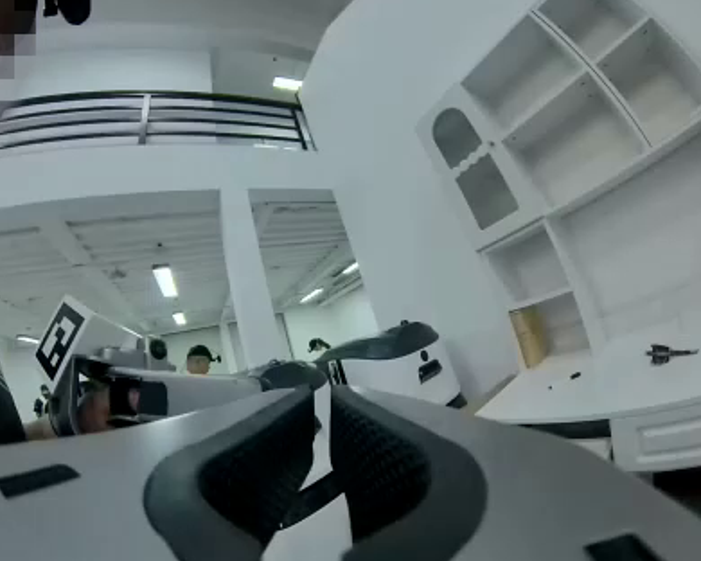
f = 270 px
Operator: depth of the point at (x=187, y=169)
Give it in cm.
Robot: 176 cm
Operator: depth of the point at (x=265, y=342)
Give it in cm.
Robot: 172 cm
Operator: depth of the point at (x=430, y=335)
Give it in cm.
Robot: 141 cm
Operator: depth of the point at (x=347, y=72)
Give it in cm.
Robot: 202 cm
